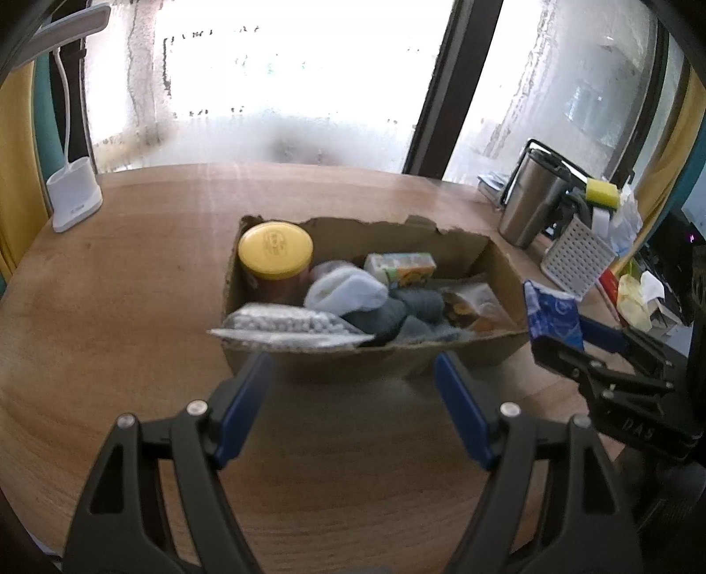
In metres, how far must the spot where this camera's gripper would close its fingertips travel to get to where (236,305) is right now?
0.092

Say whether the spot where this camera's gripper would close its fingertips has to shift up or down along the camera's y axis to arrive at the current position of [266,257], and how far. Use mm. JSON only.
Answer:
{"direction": "up", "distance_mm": 55}

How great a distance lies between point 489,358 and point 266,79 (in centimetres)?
53.1

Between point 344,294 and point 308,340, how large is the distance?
45mm

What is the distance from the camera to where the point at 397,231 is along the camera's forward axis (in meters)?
0.245

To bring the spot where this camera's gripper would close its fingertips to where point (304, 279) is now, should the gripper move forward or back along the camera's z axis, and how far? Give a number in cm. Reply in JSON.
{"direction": "forward", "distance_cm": 6.9}

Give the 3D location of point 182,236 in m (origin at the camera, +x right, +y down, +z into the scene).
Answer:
(-0.199, -0.057, 0.271)

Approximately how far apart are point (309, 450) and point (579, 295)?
0.450m

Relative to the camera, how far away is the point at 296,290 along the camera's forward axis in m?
0.199

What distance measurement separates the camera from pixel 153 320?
0.197 meters

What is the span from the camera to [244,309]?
151 mm

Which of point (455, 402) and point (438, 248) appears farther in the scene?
point (438, 248)

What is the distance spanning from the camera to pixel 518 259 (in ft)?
1.247

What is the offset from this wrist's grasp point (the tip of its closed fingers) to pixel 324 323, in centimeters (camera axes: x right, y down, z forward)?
(-1.5, -1.3, 2.2)

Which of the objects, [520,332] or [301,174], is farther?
[301,174]

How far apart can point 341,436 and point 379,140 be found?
0.530 meters

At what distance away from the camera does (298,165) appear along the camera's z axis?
442mm

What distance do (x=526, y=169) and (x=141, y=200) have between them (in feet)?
1.934

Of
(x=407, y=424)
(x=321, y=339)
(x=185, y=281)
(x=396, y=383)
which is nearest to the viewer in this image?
(x=321, y=339)

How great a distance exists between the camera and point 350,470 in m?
0.159

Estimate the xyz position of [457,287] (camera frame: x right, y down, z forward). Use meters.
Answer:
(0.104, 0.002, 0.251)

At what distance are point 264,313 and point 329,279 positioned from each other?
48 millimetres

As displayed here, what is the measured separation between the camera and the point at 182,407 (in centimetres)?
15.9

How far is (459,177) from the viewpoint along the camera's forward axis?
21.88 inches

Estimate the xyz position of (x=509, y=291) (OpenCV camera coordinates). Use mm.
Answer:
(160, 6, 241)

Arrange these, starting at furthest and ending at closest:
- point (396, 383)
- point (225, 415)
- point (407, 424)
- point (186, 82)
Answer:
point (186, 82) > point (396, 383) > point (407, 424) > point (225, 415)

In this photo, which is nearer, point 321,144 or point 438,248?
point 438,248
